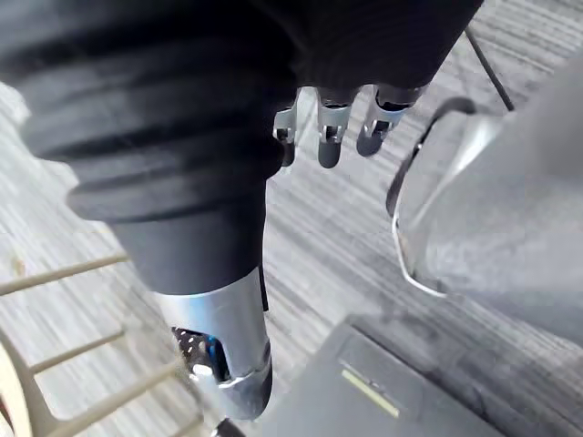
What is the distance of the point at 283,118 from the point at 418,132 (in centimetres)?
41.1

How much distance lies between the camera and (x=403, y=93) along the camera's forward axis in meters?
0.120

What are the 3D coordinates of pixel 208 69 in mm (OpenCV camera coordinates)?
(-13, -27, 45)

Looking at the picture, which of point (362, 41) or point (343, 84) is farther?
point (343, 84)

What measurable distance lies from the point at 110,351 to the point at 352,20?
1260 mm

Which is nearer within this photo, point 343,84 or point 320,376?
point 343,84

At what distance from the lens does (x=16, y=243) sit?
48.86 inches

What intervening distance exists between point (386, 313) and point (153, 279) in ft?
1.806

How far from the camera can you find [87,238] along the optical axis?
963mm

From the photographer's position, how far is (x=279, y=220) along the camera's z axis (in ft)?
2.024

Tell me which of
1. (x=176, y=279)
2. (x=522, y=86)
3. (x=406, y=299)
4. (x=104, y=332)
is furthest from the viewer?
(x=104, y=332)

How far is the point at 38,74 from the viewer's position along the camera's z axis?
4.2cm

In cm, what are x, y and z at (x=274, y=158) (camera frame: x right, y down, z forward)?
(-0.2, -1.7, 6.3)

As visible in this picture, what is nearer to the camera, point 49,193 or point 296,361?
point 296,361

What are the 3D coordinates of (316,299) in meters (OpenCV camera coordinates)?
(0.070, 0.153, 0.604)

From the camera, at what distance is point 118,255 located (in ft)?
2.922

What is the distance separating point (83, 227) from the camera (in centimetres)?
96.5

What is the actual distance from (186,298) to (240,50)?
0.053 m

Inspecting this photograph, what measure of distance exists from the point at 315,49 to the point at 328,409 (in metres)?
0.408

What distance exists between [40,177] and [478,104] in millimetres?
1397

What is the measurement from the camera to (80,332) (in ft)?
3.592

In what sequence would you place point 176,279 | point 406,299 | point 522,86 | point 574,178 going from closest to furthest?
1. point 176,279
2. point 574,178
3. point 522,86
4. point 406,299

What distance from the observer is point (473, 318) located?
47.5 centimetres
